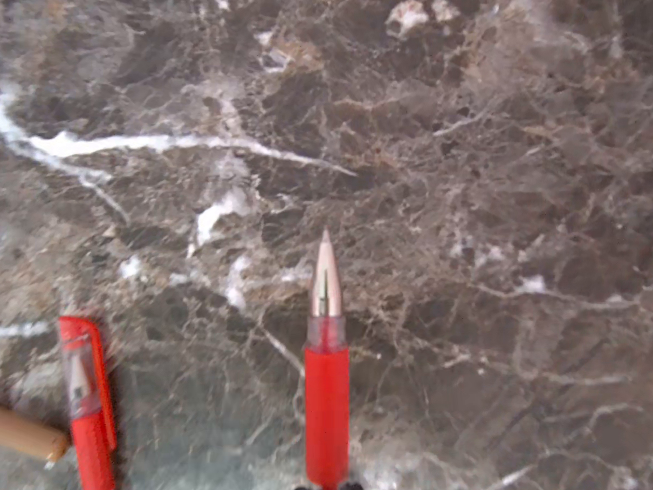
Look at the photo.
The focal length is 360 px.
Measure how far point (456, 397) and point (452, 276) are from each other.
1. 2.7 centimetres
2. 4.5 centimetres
2. 4.5 centimetres

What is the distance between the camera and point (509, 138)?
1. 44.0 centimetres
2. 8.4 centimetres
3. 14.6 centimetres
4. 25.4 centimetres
3. 14.6 centimetres

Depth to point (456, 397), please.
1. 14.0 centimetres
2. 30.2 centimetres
1. 14.0 centimetres

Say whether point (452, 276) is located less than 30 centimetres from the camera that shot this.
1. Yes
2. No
1. Yes

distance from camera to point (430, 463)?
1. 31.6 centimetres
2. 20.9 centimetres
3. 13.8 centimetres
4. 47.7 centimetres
3. 13.8 centimetres

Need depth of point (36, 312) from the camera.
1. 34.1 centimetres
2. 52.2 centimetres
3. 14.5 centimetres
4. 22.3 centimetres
3. 14.5 centimetres

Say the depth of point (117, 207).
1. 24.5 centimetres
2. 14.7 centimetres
2. 14.7 centimetres

